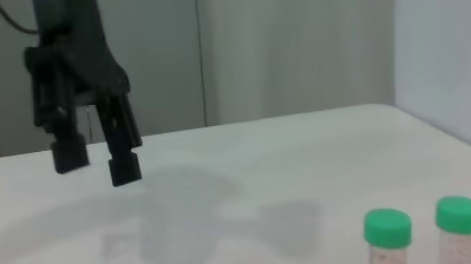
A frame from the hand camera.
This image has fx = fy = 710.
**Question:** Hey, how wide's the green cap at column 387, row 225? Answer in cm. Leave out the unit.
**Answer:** 2.2

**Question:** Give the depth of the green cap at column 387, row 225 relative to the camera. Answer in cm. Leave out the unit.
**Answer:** 34.2

